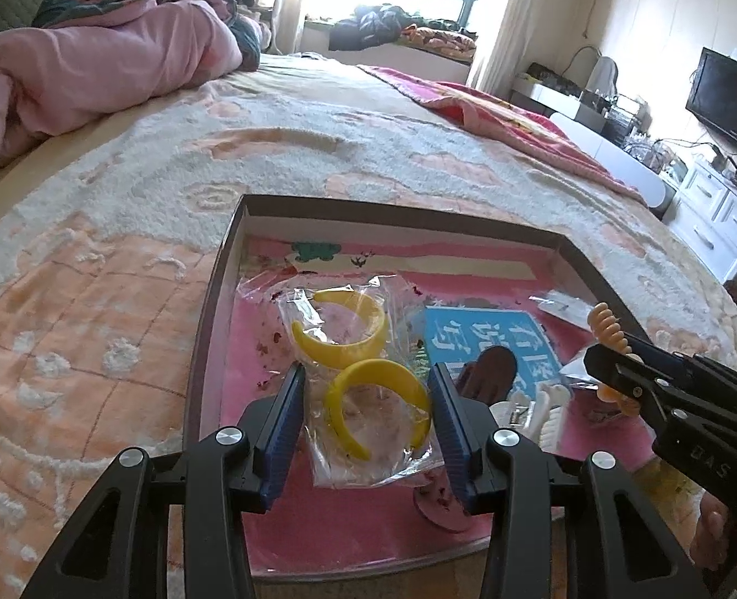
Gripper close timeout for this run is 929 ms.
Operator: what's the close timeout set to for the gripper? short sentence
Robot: The gripper close timeout is 929 ms.
Operator: Depth reading at the spot at pixel (371, 126), in millimeters?
Robot: roughly 520 mm
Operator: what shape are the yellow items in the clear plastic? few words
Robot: curved, open rings
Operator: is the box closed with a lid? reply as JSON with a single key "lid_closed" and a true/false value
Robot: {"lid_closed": false}
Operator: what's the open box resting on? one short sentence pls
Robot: It's resting on a bed with a patterned, fuzzy cover.
